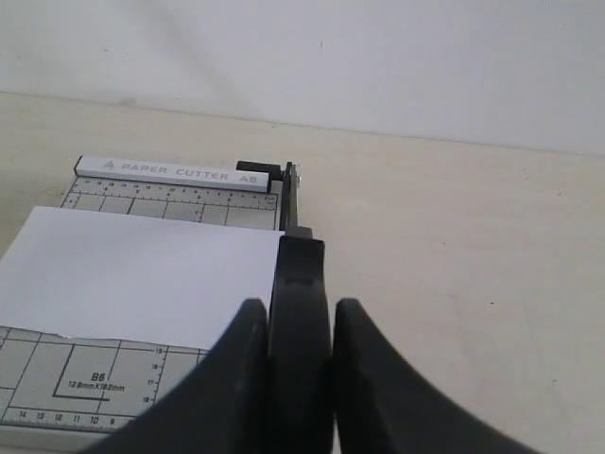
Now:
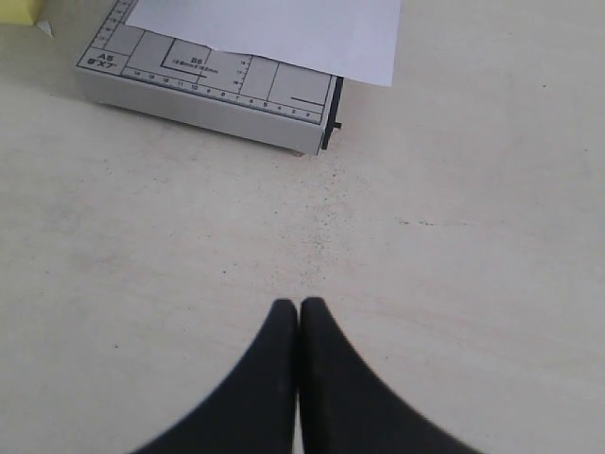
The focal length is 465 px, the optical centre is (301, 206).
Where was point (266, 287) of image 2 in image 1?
out of view
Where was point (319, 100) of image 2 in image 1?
hidden
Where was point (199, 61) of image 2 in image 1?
[102, 377]
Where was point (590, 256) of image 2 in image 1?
out of view
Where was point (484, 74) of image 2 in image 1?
[426, 298]
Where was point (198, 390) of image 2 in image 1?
out of view
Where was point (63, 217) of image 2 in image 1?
out of view
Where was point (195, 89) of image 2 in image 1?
[95, 423]
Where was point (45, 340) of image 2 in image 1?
out of view
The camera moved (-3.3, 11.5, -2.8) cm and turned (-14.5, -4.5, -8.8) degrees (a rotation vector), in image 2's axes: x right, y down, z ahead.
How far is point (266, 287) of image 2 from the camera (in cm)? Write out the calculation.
In image 1: out of view, so can't triangulate
Depth ≈ 29.8 cm
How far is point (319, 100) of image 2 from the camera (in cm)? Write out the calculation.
In image 1: hidden, so can't triangulate
Depth ≈ 33.0 cm
